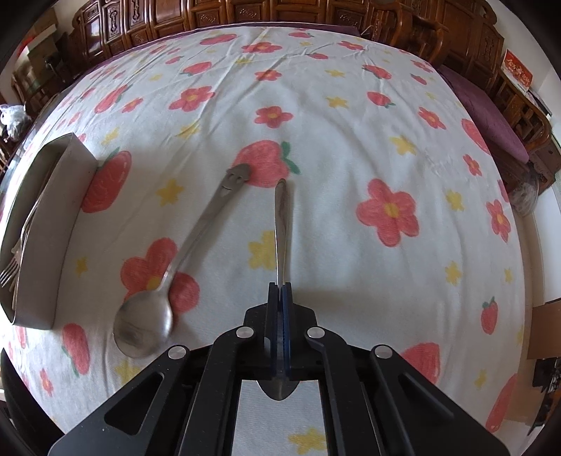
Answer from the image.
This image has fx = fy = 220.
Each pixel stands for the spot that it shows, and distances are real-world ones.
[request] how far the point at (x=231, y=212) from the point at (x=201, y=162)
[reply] Roughly 0.057 m.
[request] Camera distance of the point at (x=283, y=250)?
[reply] Roughly 0.139 m.
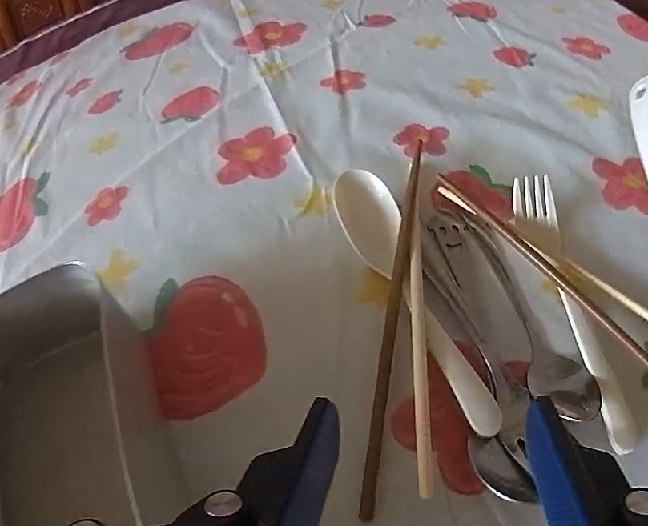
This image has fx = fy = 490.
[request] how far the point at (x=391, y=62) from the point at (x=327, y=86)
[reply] Roughly 0.058 m.
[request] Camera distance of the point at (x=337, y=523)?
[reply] Roughly 0.176 m.
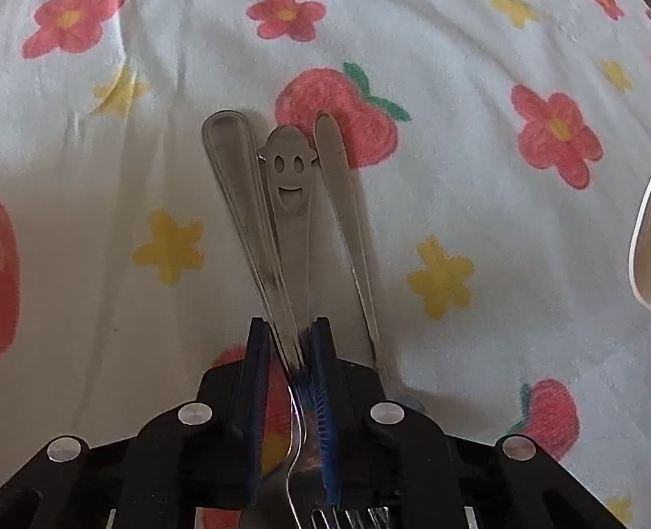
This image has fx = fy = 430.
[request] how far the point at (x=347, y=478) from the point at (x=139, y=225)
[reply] Roughly 0.109 m.
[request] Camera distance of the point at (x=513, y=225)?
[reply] Roughly 0.156 m.
